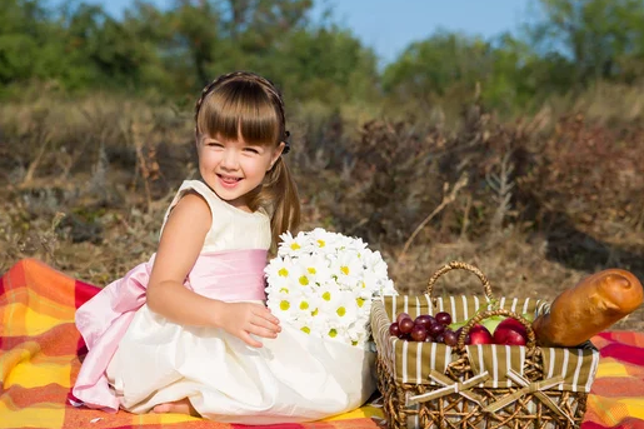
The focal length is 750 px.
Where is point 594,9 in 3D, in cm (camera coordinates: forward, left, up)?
(2257, -816, 614)

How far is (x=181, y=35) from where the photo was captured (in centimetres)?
1957

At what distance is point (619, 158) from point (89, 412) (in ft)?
18.1

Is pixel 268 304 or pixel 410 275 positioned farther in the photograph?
pixel 410 275

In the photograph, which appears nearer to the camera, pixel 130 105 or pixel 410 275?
pixel 410 275

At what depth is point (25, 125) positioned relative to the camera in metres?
8.45

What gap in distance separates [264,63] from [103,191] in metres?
13.6

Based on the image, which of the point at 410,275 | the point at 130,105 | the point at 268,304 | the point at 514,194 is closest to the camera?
the point at 268,304

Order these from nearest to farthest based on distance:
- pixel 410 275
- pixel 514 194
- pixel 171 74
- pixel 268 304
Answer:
pixel 268 304 < pixel 410 275 < pixel 514 194 < pixel 171 74

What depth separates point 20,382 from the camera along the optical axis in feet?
10.2

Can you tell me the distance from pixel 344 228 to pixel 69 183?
2561 millimetres

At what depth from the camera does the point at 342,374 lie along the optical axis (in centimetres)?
290

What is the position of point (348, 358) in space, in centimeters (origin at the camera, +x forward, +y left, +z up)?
(294, -10, -56)

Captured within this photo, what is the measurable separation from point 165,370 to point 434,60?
22617 millimetres

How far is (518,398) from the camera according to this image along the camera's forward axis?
8.01ft

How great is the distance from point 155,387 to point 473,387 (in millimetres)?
1212

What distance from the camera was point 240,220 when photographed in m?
3.15

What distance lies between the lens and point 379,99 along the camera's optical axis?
1508cm

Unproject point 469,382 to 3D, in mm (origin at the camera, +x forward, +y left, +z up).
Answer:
(2422, -474, -538)

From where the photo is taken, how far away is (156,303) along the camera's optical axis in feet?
9.30

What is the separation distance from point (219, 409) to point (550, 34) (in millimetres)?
23158

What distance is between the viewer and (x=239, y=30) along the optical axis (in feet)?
66.3

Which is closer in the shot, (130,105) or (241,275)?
(241,275)
